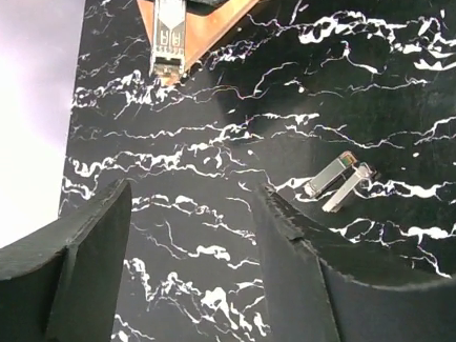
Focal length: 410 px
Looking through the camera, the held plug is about 0.171m away.
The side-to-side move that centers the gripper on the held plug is 0.011m to the left.
